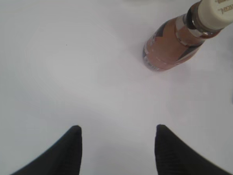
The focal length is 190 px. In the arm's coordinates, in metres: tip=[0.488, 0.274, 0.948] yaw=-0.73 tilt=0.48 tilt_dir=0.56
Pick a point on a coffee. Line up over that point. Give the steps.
Coffee: at (178, 37)
Where the gripper would land: (100, 119)
Offset right in the picture ≈ 0.076 m
Offset up in the picture ≈ 0.095 m
Picture right, in the arm's axes = (cos(yaw), sin(yaw)) = (cos(-0.73), sin(-0.73)) = (0.745, -0.667)
Picture up, in the arm's axes = (-sin(yaw), cos(yaw)) = (0.667, 0.745)
Move = offset right · picture right + offset up · picture up = 0.076 · (0.745, -0.667) + 0.095 · (0.667, 0.745) = (0.120, 0.020) m
Target = tip + move = (0.488, 0.274) + (0.120, 0.020) = (0.608, 0.294) m
Distance to move = √(0.120² + 0.020²) = 0.122 m
Lined up already (within 0.02 m)? 0.122 ≥ 0.02, so no
